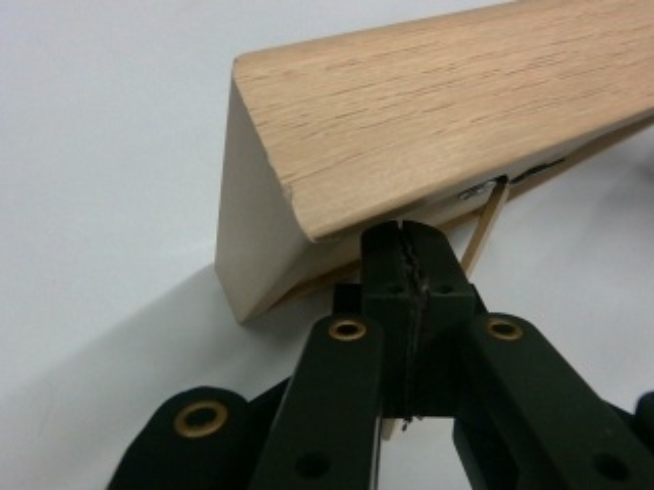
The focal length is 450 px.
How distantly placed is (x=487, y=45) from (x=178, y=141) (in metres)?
0.179

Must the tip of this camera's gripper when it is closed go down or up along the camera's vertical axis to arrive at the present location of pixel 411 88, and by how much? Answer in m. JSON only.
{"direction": "up", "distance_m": 0.032}

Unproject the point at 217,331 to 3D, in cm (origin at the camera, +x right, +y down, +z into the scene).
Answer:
(-4.0, 3.2, 16.6)

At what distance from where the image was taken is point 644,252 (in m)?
0.199

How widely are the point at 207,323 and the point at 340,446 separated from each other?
12.6 centimetres

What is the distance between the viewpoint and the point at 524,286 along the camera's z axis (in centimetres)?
18.4

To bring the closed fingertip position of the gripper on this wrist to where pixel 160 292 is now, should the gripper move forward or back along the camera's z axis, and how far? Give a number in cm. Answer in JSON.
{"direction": "forward", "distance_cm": 6.1}

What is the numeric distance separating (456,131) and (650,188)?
22.0 cm

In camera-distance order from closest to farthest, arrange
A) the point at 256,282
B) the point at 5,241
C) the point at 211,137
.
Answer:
1. the point at 256,282
2. the point at 5,241
3. the point at 211,137

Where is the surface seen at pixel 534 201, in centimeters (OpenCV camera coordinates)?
(10.3, -2.2, 21.4)

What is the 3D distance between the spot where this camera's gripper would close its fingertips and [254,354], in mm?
72

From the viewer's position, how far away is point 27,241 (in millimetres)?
183

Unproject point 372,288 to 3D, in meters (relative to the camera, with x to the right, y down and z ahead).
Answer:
(0.008, 0.007, 0.073)

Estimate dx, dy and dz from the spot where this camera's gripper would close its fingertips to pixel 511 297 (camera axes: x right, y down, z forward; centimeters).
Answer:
(6.0, 1.4, 6.8)

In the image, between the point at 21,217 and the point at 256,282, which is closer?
the point at 256,282

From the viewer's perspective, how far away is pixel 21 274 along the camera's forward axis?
0.175 metres

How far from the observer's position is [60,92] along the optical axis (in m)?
0.237

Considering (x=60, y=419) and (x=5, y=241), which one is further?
(x=5, y=241)

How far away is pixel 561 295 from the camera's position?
0.183 m

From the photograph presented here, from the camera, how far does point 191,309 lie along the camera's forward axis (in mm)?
170

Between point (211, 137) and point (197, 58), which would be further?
point (197, 58)

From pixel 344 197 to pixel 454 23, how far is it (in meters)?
0.038

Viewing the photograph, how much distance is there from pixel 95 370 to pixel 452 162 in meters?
0.142

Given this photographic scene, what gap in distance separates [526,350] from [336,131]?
0.042 meters

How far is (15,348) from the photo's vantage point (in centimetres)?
15.8

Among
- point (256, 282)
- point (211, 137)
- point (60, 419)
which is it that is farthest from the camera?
point (211, 137)

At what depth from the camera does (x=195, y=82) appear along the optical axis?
249mm
